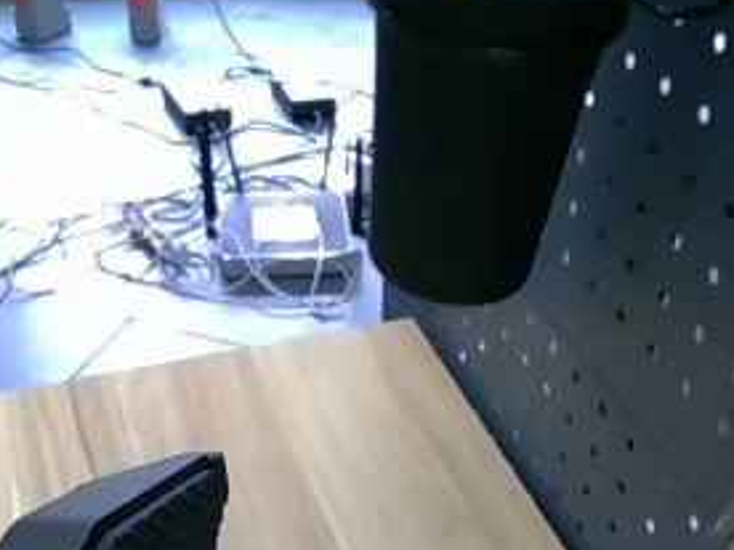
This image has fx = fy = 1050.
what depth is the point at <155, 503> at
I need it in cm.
The point at <155, 503> sits 9 centimetres from the camera.
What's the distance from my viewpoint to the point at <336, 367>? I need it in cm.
In camera coordinates, the point at <336, 367> has a depth of 59 centimetres.
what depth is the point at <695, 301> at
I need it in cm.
The z-distance from the camera to the point at <695, 301> is 35 centimetres.
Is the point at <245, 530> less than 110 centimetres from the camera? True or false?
true
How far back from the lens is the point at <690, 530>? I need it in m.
Looking through the camera, the point at <690, 530> is about 0.37 metres away.
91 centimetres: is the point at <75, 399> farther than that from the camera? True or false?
false
